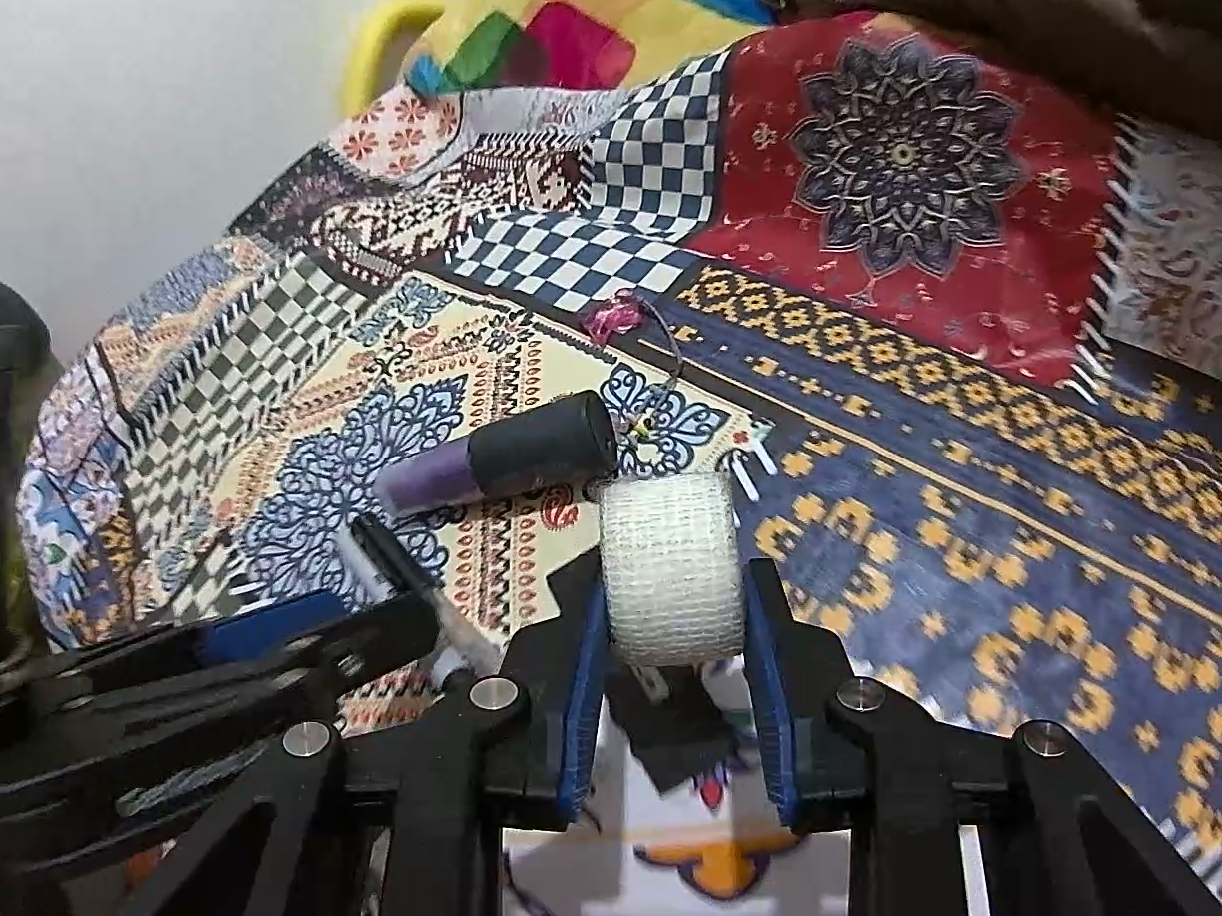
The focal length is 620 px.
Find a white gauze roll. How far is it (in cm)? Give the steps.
Pixel: (670, 560)
Opposite edges: (662, 478), (680, 665)
Span in pixels = √((680 - 662)² + (665 - 478)²) = 188 px
Actual span ≈ 3.5 cm
Distance = focal length · actual span / span in pixels = 620 · 3.5 / 188 = 11.5 cm
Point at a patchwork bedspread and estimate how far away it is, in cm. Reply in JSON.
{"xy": [1059, 408], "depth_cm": 17.5}
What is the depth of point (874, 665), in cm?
14.6
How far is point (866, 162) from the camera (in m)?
0.269
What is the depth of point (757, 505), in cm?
18.4
